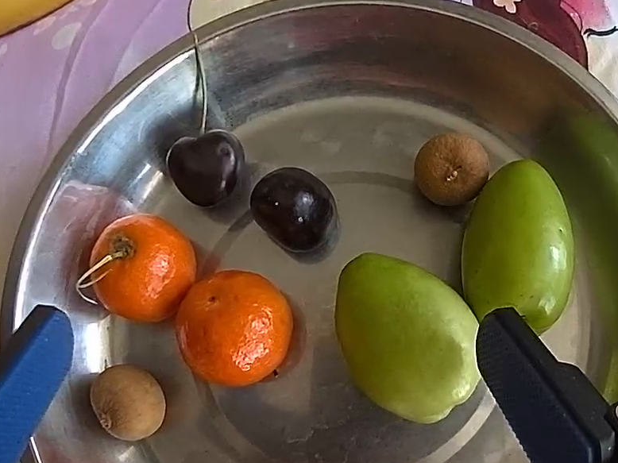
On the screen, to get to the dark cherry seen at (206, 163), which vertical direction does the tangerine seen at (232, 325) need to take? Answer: up
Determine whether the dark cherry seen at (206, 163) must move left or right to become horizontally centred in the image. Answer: right
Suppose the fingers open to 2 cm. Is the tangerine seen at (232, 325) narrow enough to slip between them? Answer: no
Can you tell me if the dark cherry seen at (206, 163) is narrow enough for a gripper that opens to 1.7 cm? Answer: no
